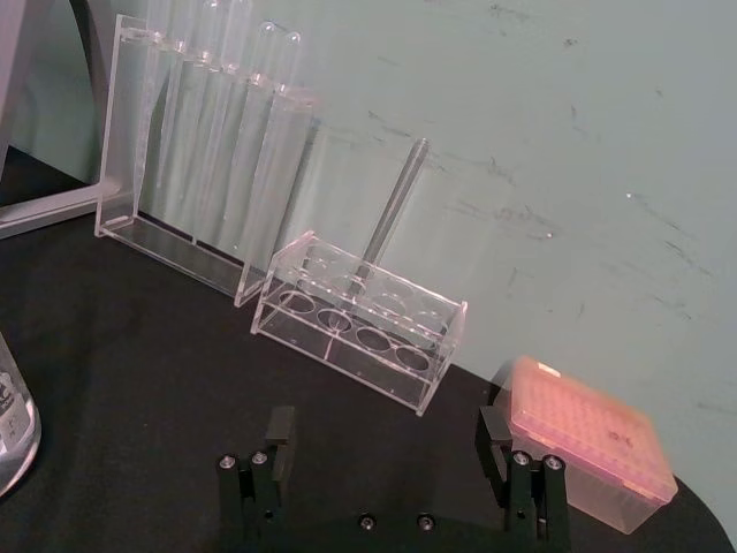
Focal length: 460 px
Between the spot at 165,440 and the spot at 145,258, the greater distance from the camera belongs to the spot at 145,258.
From the viewpoint of this photo, the spot at 17,141 is 499mm away.
The camera depth at the spot at 295,247 is 374mm.
The distance between the lens and the spot at 689,328 is 358mm.
Along the camera's viewing axis, the spot at 726,304 is 344mm out.
By my estimate, the spot at 108,168 is 386mm from the camera.
